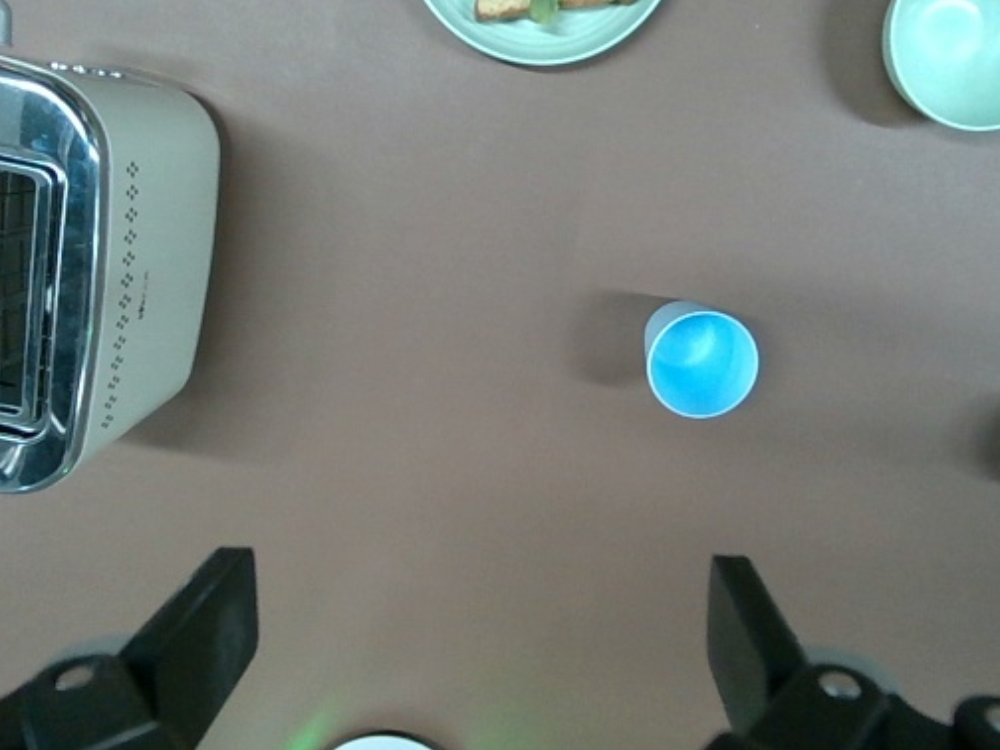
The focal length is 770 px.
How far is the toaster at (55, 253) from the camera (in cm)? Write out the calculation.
True size: about 24.6 cm
Opposite edges: (55, 62), (55, 481)
Size in pixels = 481 - 62 = 419 px
Distance = focal length * true size / size in pixels = 770 * 24.6 / 419 = 45.2 cm
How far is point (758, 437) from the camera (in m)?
0.633
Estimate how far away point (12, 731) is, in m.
0.100
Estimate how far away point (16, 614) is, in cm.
66.7
